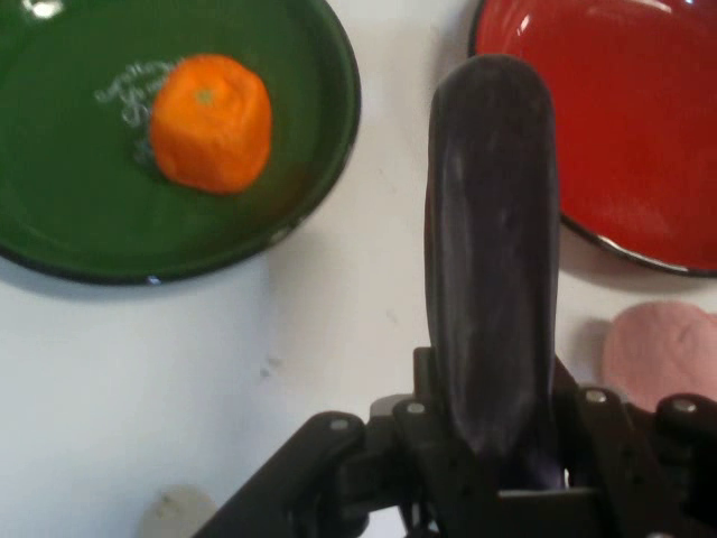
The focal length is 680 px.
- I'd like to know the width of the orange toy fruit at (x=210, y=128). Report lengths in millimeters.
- About 60 millimeters across.
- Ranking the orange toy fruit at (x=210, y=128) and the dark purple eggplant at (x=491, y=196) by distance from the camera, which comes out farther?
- the orange toy fruit
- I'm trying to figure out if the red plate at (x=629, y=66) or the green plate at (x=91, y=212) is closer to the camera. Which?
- the green plate
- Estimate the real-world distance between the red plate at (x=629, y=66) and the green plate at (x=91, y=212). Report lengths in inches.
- Approximately 13.2 inches.
